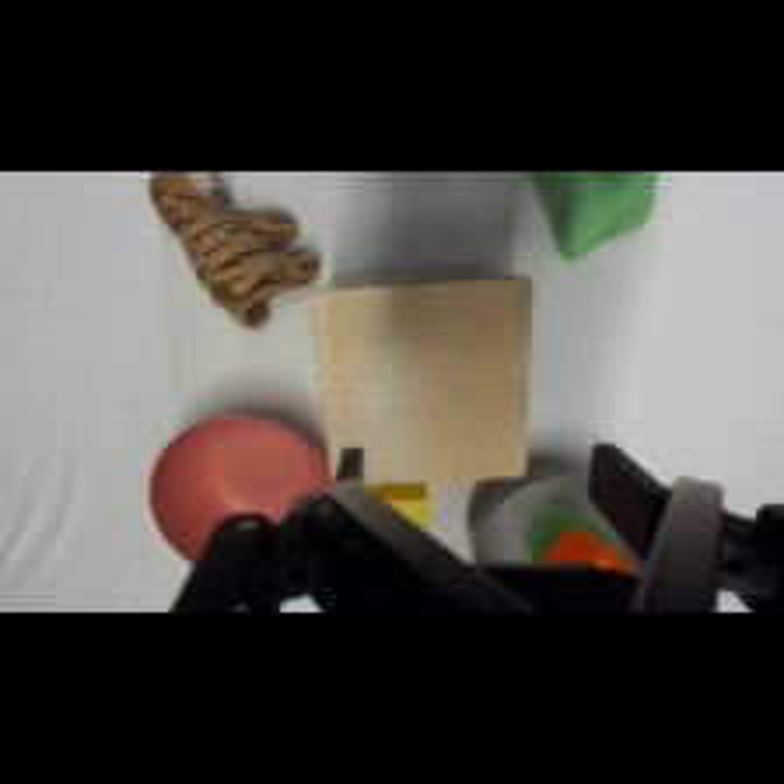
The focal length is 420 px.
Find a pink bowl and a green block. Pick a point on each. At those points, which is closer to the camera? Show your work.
Pink bowl: pixel (215, 470), depth ≈ 43.6 cm
Green block: pixel (586, 211), depth ≈ 32.4 cm
Compare the depths: 32.4 < 43.6
Closer to the camera: green block
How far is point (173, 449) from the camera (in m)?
0.380
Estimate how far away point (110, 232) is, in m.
0.374
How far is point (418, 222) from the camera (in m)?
0.371
